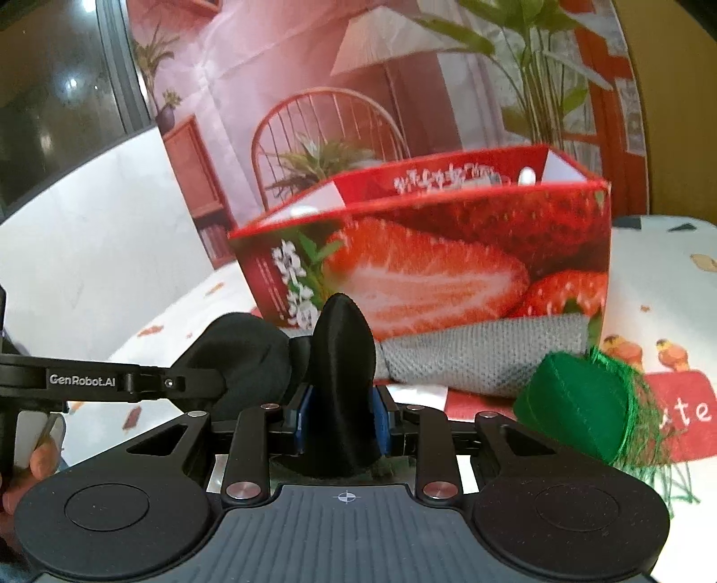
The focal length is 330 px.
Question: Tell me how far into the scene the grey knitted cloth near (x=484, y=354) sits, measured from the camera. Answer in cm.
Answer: 19.7 cm

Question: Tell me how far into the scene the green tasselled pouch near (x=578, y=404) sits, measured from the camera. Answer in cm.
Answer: 12.6 cm

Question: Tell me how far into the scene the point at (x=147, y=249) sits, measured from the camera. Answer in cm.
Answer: 108.3 cm

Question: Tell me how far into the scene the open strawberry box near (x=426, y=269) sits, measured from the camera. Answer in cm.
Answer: 22.2 cm

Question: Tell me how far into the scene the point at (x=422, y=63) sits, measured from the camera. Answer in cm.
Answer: 48.6 cm

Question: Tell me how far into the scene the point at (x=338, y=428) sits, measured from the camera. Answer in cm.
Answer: 12.2 cm

